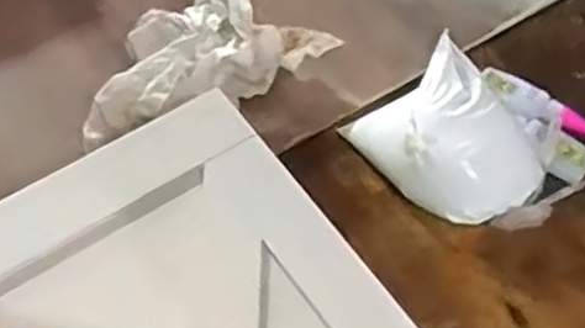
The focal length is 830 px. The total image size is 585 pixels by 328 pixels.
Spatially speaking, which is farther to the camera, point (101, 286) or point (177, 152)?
point (177, 152)

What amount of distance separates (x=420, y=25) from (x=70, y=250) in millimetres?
411

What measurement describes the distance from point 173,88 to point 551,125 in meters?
0.299

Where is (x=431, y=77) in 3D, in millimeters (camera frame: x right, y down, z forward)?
(104, -65, 643)

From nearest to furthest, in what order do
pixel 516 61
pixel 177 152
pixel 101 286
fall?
pixel 101 286 → pixel 177 152 → pixel 516 61

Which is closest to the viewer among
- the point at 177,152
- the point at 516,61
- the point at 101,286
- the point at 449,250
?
the point at 101,286

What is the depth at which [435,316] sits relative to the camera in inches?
23.10

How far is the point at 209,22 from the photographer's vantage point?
0.648 meters

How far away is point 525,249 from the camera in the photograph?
24.70 inches

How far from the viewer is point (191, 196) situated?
511mm

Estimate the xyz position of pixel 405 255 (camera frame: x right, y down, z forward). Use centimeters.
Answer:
(8.3, 6.8, 61.6)

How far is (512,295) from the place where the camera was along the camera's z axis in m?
0.607

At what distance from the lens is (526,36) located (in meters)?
0.755

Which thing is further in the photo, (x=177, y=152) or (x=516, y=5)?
(x=516, y=5)

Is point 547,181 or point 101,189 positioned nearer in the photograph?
point 101,189

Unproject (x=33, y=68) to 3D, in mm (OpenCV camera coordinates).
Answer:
(-210, -78, 662)

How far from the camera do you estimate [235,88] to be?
666 millimetres

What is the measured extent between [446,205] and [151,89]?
0.237 meters

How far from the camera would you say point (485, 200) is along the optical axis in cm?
62.6

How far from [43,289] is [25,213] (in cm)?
5.0

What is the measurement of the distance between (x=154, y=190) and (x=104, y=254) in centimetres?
5.2

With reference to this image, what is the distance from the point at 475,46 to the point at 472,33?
0.040 feet

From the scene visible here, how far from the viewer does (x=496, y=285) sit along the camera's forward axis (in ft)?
2.001
